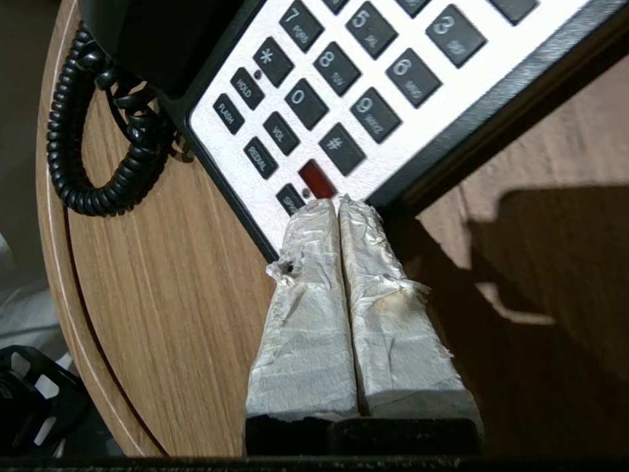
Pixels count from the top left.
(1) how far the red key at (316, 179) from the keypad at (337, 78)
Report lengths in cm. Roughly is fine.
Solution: 3 centimetres.
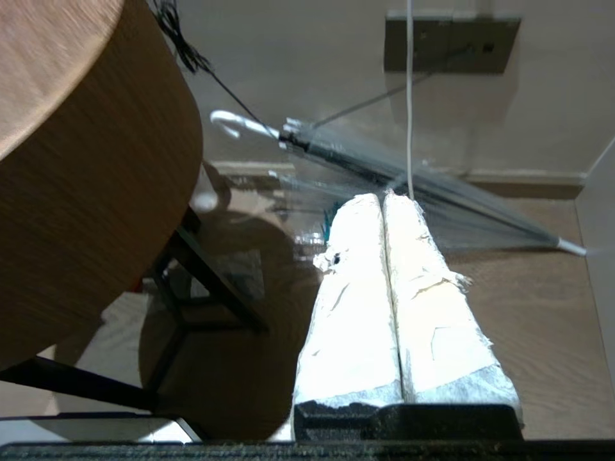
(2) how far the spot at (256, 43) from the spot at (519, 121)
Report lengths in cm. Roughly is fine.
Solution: 45 centimetres.
